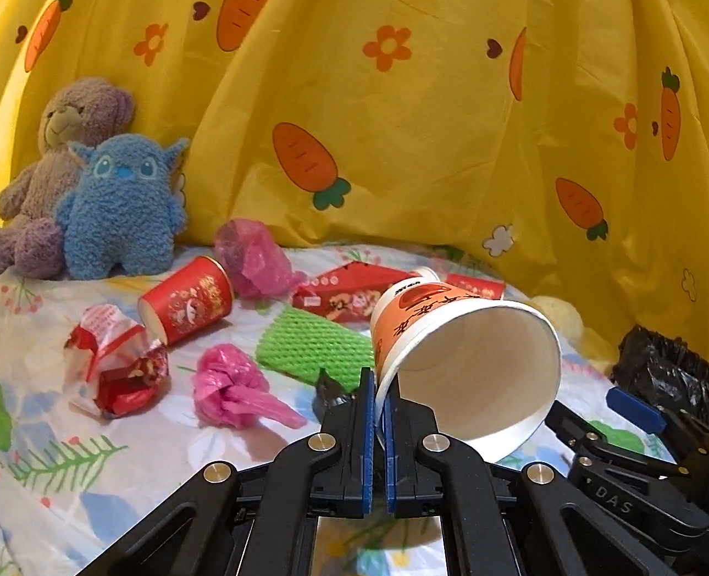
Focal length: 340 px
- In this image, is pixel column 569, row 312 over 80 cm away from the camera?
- no
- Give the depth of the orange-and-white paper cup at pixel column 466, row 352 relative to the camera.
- approx. 15.3 cm
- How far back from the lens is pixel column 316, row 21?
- approx. 39.8 cm
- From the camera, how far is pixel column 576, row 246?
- approx. 61.8 cm
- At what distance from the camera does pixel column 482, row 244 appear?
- approx. 54.5 cm
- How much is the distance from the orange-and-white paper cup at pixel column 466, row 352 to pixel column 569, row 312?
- approx. 50.0 cm
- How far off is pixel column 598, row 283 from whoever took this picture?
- approx. 60.4 cm
